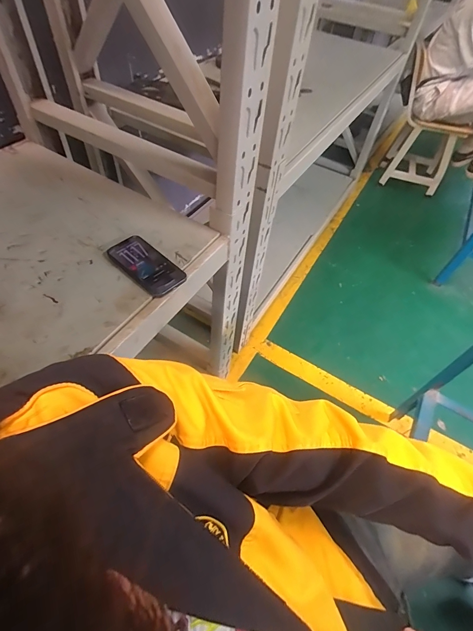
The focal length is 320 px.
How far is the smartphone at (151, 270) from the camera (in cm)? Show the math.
Opposite edges: (117, 243), (174, 289)
Real size across the view ≈ 12.9 cm
Apparent size = sqrt((174 - 117)^2 + (289 - 243)^2) = 73 px
Distance from the camera = focal length * real size / apparent size = 320 * 12.9 / 73 = 56.5 cm
